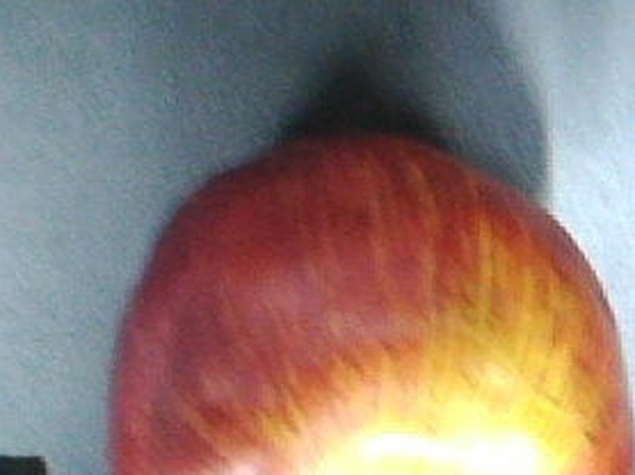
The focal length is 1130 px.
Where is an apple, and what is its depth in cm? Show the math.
Location: (350, 382)
Edge pixels: (113, 407), (631, 407)
Size in the image = 631 - 113 = 518 px
True size ~ 6.8 cm
Depth = focal length * true size / size in the image = 1130 * 6.8 / 518 = 14.8 cm
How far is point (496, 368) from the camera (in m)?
0.135
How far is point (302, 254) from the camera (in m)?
0.142
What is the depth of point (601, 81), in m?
0.198
